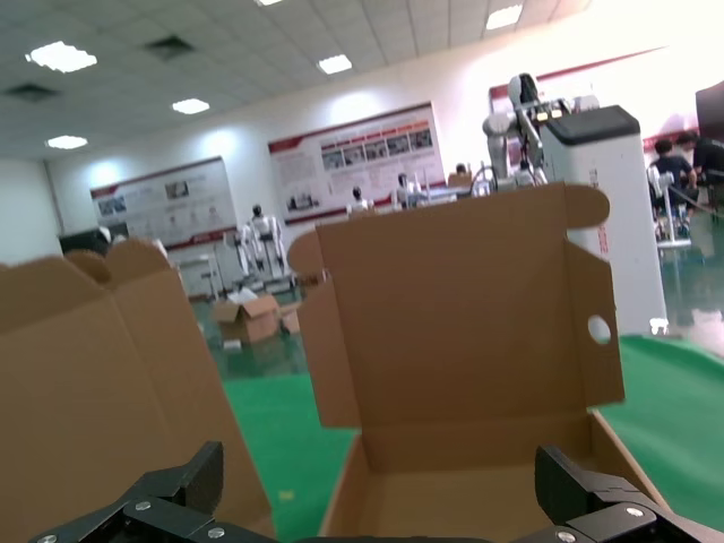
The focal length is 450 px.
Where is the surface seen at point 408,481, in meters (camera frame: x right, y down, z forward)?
(0.048, 0.222, 0.472)

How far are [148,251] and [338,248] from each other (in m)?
0.187

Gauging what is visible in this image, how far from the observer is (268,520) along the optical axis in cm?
42.2

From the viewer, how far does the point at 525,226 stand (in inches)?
17.04

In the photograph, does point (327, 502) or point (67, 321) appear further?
point (327, 502)

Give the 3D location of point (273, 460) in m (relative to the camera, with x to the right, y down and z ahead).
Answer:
(-0.122, 0.250, 0.591)

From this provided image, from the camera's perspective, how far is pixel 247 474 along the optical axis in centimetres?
41.4

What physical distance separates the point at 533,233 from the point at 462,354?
0.144 m

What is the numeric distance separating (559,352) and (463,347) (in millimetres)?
95

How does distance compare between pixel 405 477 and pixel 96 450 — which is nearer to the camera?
pixel 96 450

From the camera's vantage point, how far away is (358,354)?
0.493 m

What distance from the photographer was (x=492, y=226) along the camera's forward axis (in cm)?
44.0

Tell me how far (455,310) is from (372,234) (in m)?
0.117

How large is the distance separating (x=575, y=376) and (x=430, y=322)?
15.3cm

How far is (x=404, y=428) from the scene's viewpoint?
0.492m

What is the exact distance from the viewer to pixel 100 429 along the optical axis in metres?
0.351

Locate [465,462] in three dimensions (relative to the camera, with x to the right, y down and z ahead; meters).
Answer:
(0.109, 0.203, 0.477)

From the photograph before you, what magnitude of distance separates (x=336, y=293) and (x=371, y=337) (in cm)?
6.2

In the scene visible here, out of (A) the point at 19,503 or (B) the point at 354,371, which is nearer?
(A) the point at 19,503

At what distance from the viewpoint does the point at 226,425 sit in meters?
0.407

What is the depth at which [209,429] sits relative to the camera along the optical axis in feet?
1.307
